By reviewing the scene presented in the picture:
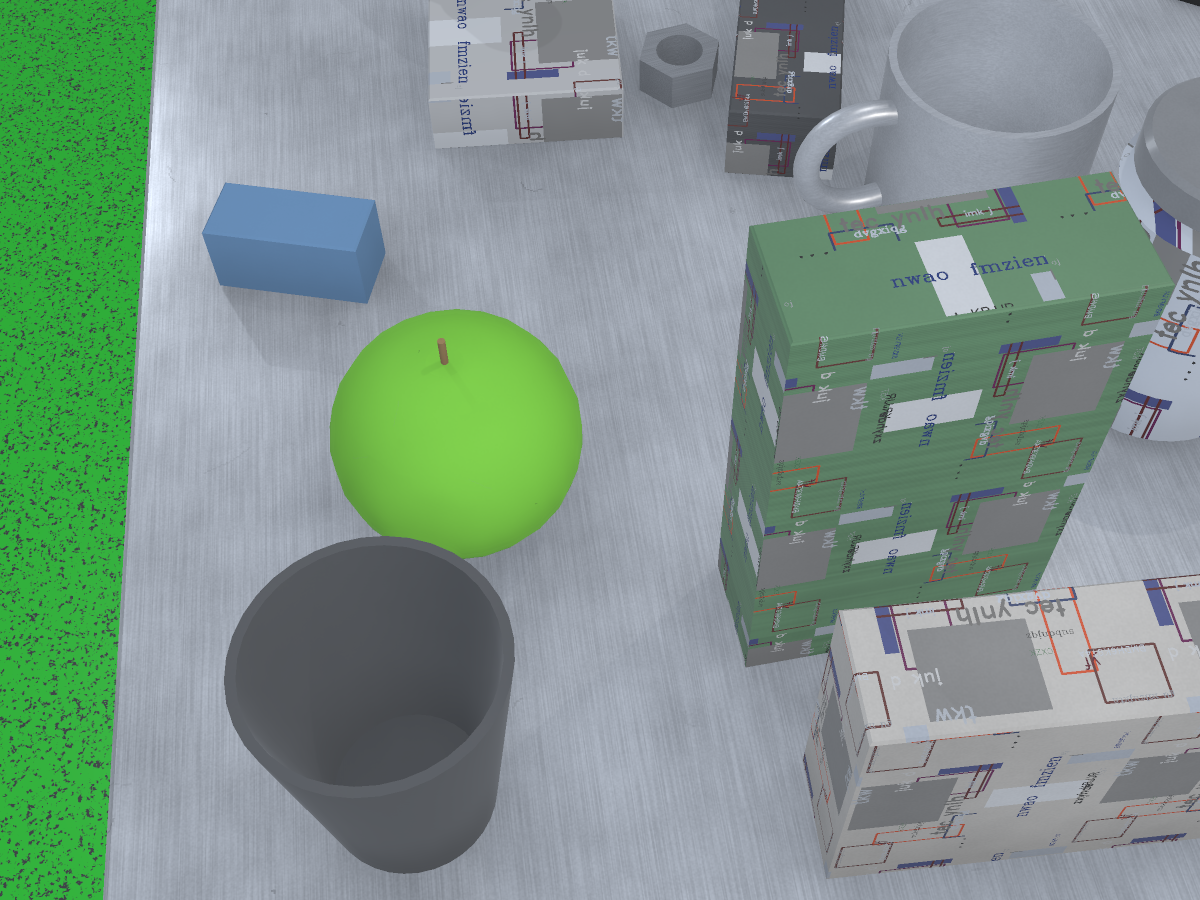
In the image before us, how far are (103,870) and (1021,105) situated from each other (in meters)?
0.97

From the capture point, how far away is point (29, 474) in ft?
4.66

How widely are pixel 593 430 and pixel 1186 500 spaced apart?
8.34 inches

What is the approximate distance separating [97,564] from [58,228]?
458 millimetres

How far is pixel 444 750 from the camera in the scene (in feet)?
1.49

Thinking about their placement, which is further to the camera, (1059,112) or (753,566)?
(1059,112)

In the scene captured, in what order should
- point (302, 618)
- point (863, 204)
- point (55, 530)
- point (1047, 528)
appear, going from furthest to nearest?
point (55, 530) > point (863, 204) > point (1047, 528) > point (302, 618)

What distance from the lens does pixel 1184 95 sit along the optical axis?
456 millimetres

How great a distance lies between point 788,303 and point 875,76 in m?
0.33

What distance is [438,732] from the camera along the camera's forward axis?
18.00 inches

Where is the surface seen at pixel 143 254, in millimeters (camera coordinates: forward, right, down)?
(586, -186, -80)

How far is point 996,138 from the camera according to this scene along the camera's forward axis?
50.8cm

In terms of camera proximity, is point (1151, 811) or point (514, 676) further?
point (514, 676)

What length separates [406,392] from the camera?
1.464 ft

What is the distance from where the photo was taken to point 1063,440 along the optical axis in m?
0.39

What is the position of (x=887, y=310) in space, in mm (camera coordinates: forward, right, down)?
(341, 68, -33)

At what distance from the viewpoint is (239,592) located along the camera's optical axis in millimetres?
493
